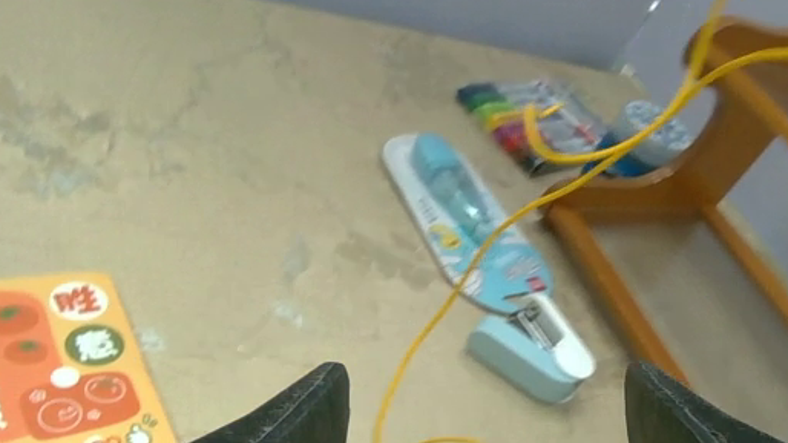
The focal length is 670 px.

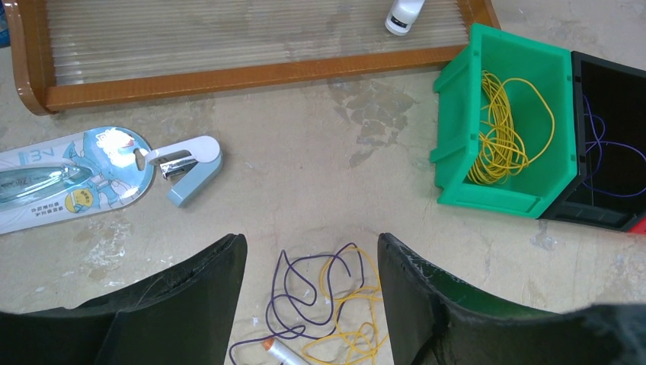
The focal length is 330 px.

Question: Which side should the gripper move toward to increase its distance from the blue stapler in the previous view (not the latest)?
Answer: Left.

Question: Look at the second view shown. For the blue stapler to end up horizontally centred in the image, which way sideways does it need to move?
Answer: Right.

